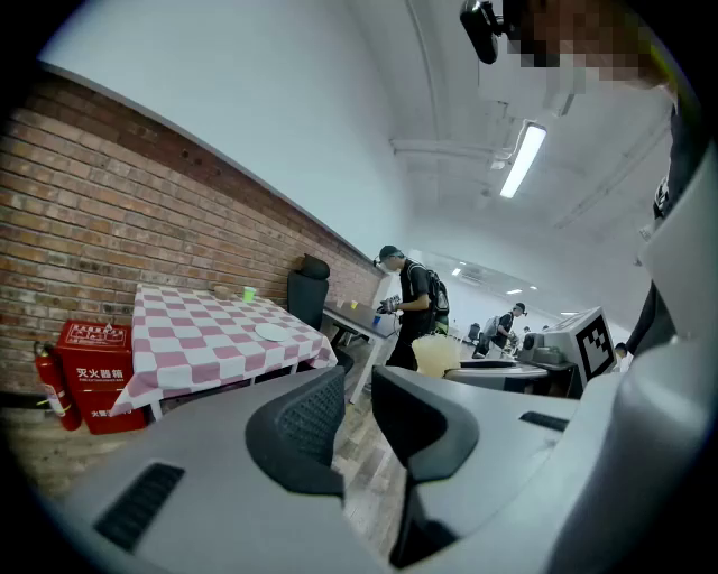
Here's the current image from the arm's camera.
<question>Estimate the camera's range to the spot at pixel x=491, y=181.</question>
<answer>192.5 cm</answer>
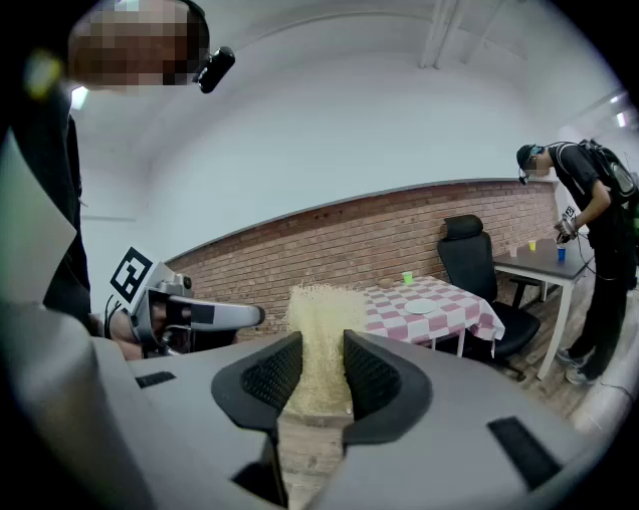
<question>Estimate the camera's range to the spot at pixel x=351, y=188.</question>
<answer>103.7 cm</answer>
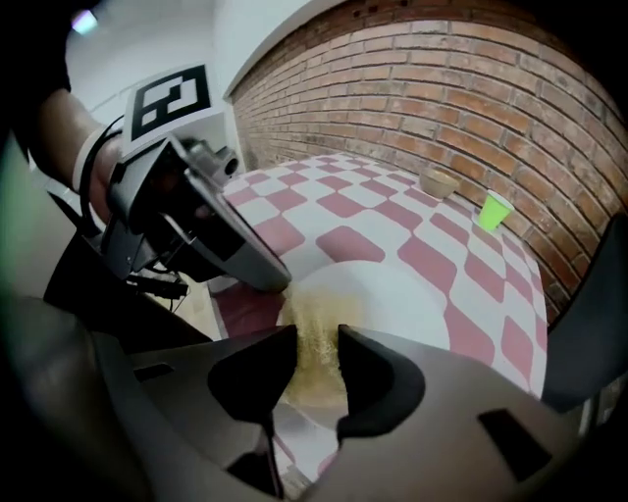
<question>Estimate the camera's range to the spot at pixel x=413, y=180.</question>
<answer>38.9 cm</answer>
